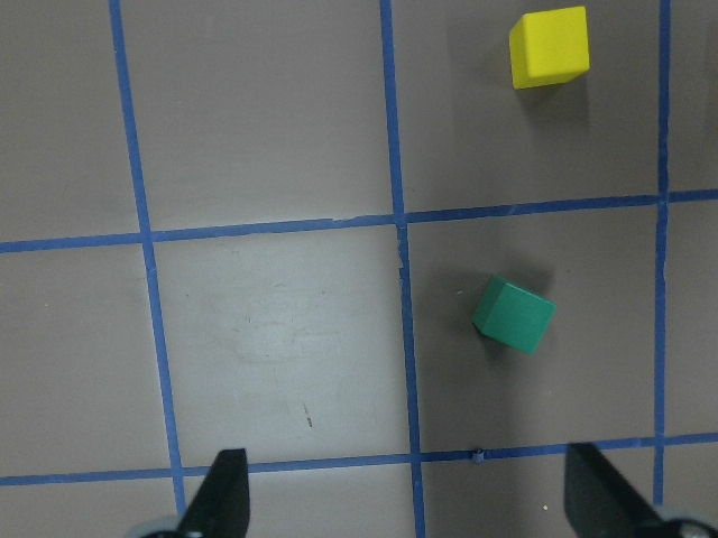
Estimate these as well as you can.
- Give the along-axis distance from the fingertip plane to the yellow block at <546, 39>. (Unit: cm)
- 28.1 centimetres
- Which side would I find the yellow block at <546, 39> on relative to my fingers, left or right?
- right
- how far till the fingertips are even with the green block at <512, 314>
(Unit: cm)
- 28.6 centimetres
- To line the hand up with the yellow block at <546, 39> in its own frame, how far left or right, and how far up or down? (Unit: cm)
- 13.3 centimetres right, then 21.2 centimetres up
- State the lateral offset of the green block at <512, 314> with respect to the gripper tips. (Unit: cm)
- 11.4 centimetres right
